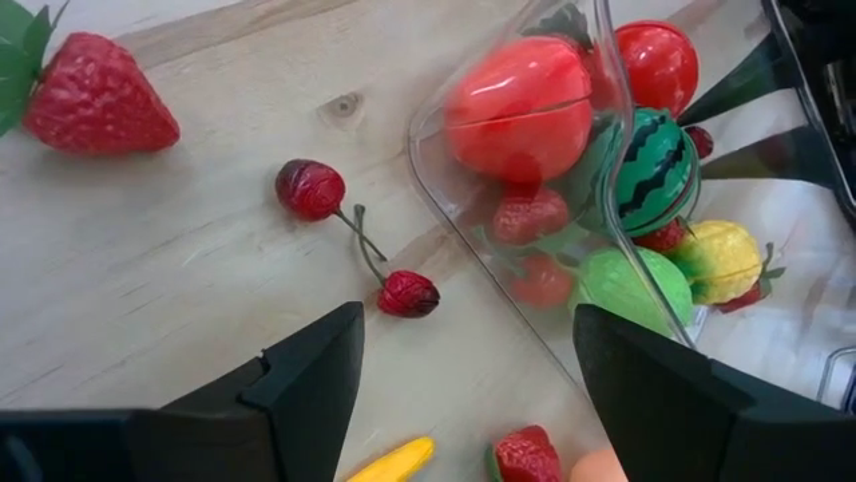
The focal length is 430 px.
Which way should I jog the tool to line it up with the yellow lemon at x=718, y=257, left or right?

Right

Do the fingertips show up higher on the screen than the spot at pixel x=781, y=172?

No

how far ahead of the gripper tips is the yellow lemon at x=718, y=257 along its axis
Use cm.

Around 12.4 cm

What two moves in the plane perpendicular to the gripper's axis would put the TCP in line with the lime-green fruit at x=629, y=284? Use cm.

7.6 cm right and 2.5 cm down

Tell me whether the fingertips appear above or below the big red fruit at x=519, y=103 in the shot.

Below

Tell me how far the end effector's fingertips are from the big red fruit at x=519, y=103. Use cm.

Around 8.7 cm

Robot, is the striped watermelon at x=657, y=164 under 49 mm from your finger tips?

No

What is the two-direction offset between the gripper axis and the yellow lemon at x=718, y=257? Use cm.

14.7 cm right and 3.2 cm down

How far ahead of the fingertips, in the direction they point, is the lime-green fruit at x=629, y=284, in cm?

Around 7.5 cm

